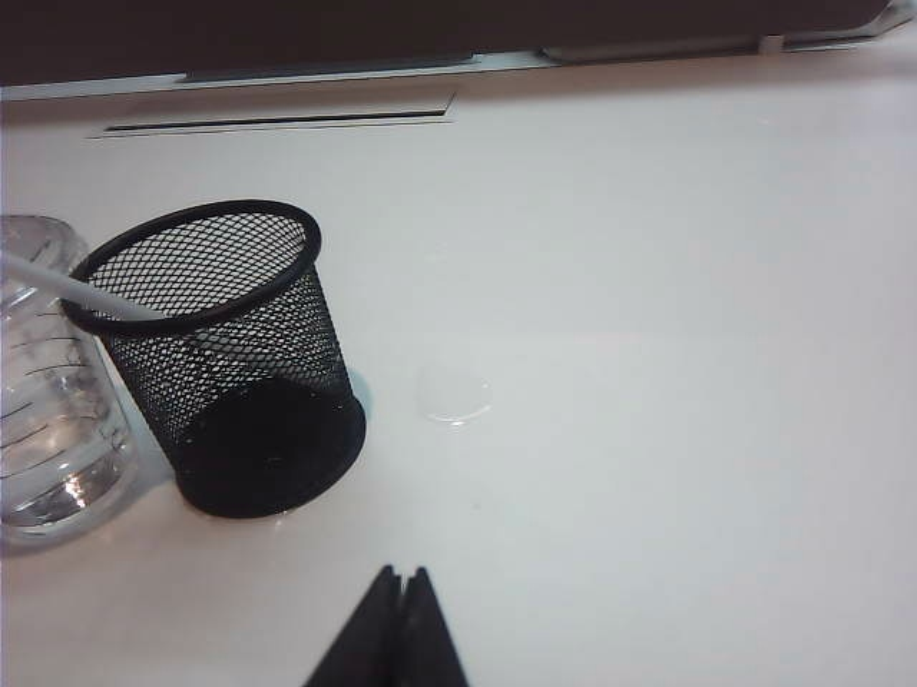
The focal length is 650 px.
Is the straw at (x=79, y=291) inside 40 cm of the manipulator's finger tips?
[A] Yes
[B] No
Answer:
[A] Yes
